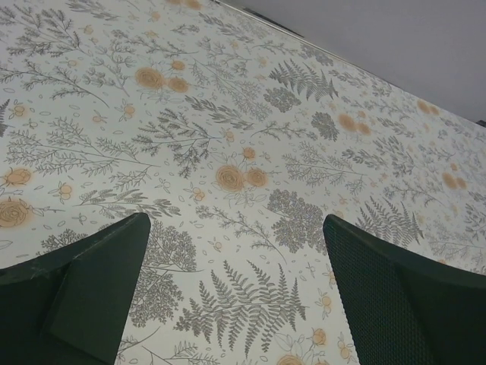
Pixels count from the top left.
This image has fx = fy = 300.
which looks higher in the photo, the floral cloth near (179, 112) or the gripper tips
The floral cloth near (179, 112) is higher in the photo.
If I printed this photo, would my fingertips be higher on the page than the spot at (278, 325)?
Yes.
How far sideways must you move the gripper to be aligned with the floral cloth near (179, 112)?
Roughly 8 cm left.
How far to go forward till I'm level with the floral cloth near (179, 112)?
That'd be 26 cm.
